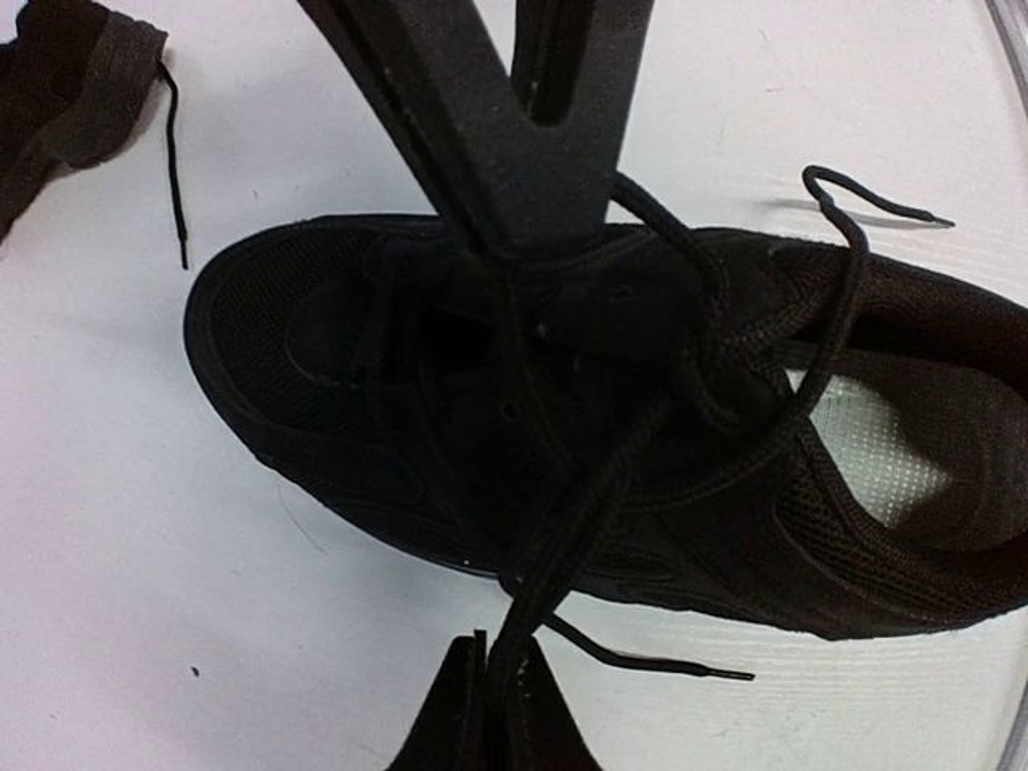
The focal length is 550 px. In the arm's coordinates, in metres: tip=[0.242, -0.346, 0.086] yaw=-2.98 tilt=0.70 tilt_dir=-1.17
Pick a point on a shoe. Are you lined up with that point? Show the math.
Shoe: at (81, 65)
Going straight down, the gripper lands at: (551, 584)
Offset right in the picture ≈ -0.246 m
Offset up in the picture ≈ 0.250 m
Picture right, in the arm's axes = (cos(yaw), sin(yaw)) = (cos(-2.98), sin(-2.98)) = (-0.987, -0.161)
Picture up, in the arm's axes = (-sin(yaw), cos(yaw)) = (0.161, -0.987)
Move = offset right × picture right + offset up × picture up = -0.246 × (-0.987, -0.161) + 0.250 × (0.161, -0.987) = (0.283, -0.207) m
Target = tip + move = (0.242, -0.346) + (0.283, -0.207) = (0.525, -0.553) m
Distance to move = √(0.283² + (-0.207)²) = 0.351 m
Lined up (within 0.02 m)? 0.351 ≥ 0.02, so no
